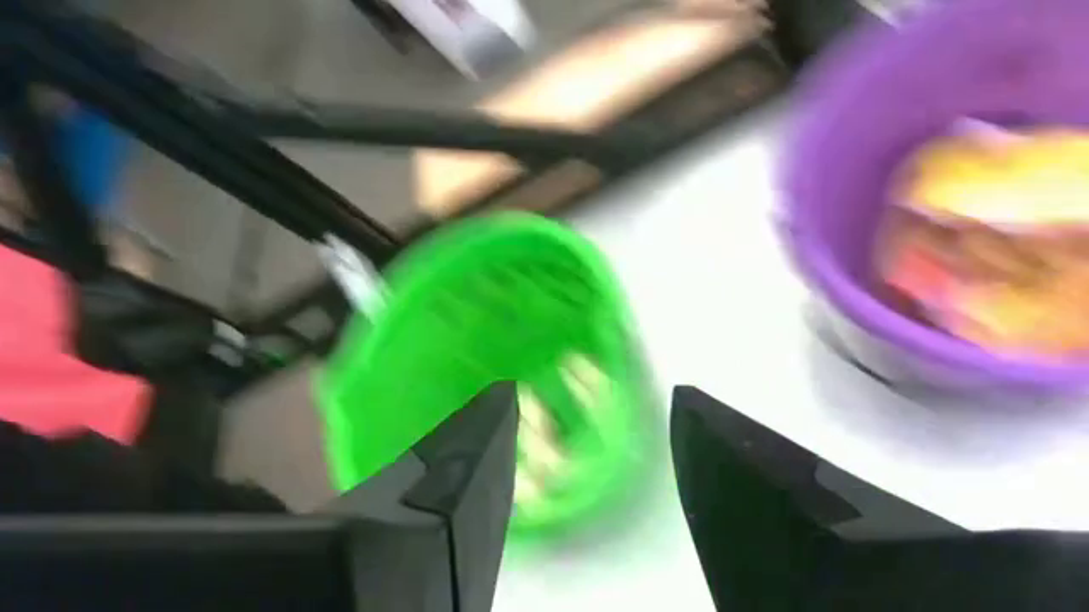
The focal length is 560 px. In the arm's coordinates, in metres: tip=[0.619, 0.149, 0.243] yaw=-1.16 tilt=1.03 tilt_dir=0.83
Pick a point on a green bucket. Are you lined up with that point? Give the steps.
Green bucket: at (478, 356)
Going straight down, the gripper lands at: (830, 544)
Offset right in the picture ≈ -0.168 m
Offset up in the picture ≈ 0.116 m
Picture right, in the arm's axes = (cos(yaw), sin(yaw)) = (cos(-1.16), sin(-1.16)) = (0.399, -0.917)
Picture up, in the arm's axes = (-sin(yaw), cos(yaw)) = (0.917, 0.399)
Move = offset right × picture right + offset up × picture up = -0.168 × (0.399, -0.917) + 0.116 × (0.917, 0.399) = (0.039, 0.200) m
Target = tip + move = (0.619, 0.149) + (0.039, 0.200) = (0.658, 0.349) m
Length of the move = √(0.039² + 0.200²) = 0.204 m
Lined up (within 0.02 m)? 0.204 ≥ 0.02, so no
